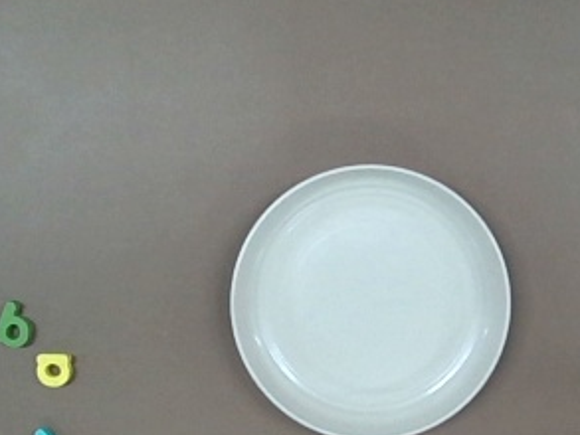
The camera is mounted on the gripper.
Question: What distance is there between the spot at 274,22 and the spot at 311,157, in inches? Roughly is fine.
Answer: 4

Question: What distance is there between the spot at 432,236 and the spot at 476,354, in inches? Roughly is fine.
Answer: 4

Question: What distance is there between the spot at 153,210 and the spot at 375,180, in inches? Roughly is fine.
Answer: 6

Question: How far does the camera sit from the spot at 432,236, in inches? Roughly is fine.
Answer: 22

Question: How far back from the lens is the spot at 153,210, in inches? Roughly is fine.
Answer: 23

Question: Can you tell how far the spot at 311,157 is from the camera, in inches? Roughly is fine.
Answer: 22

